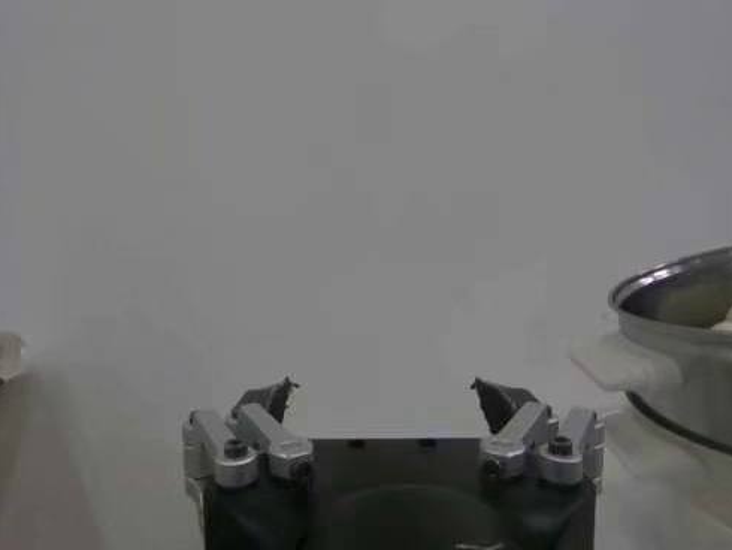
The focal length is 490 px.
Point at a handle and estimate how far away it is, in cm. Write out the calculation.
Position in the image: (622, 365)
Edge pixels: (570, 359), (675, 364)
Size in pixels = √((675 − 570)² + (364 − 359)²) = 105 px
Real size ≈ 6.9 cm
Depth = focal length × real size / size in pixels = 490 × 6.9 / 105 = 32.2 cm
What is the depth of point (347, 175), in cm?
61.8
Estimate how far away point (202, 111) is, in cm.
59.9
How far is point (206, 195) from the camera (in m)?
0.62
